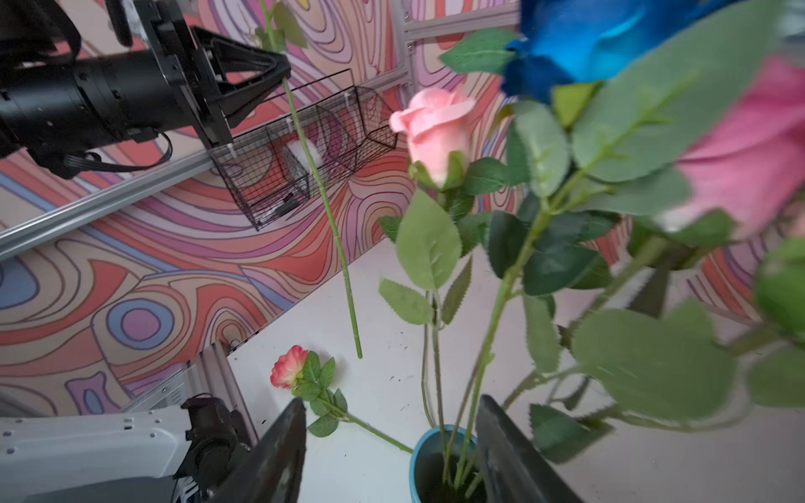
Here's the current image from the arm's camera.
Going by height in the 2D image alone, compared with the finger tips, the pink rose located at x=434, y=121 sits higher.
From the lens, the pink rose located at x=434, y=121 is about 6 in away.
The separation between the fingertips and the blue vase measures 8 in.
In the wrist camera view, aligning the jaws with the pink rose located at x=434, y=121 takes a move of 1 in right and 3 in up.
